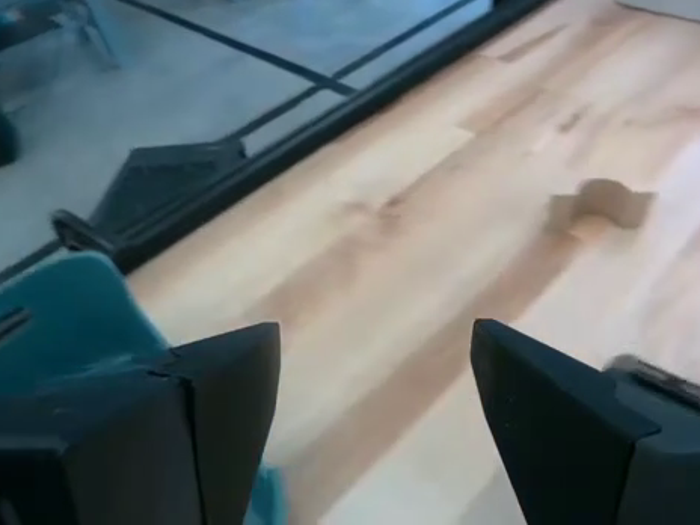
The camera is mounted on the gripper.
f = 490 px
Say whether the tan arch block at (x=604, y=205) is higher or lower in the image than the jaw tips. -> In the image, the tan arch block at (x=604, y=205) appears higher than the jaw tips.
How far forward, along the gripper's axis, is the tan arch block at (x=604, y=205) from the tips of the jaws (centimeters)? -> The tan arch block at (x=604, y=205) is 22.0 cm ahead.
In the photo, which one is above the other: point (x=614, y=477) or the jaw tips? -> In the photo, the jaw tips are above point (x=614, y=477).
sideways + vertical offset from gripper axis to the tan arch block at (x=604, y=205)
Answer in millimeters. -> To center the tan arch block at (x=604, y=205) on the tool axis, the gripper moves 172 mm to the right and 22 mm down.
